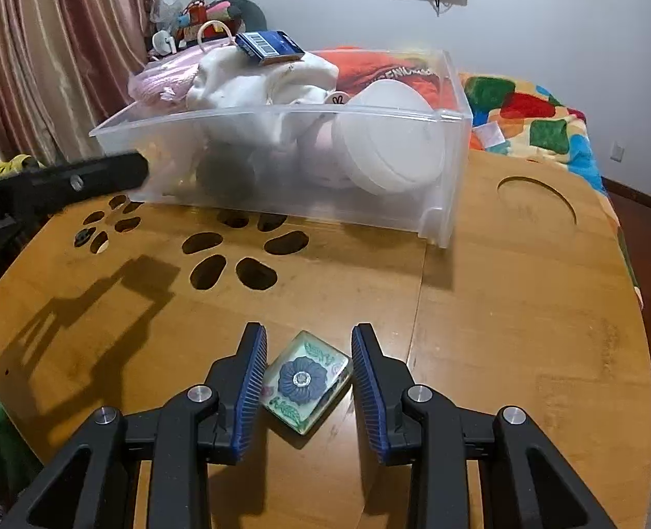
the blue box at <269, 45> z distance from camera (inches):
6.5
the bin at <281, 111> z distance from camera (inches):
5.4
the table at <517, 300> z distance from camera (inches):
5.8
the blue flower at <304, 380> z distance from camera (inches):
4.5
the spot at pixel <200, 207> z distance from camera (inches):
8.5
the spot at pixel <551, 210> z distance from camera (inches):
7.6
